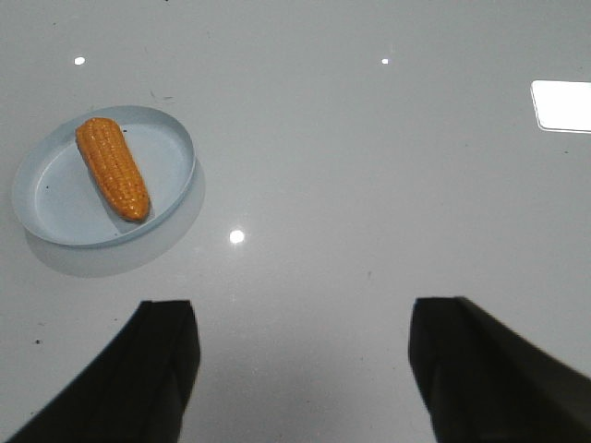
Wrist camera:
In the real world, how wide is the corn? 4.1 cm
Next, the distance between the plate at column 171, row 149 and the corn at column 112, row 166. 7.9 cm
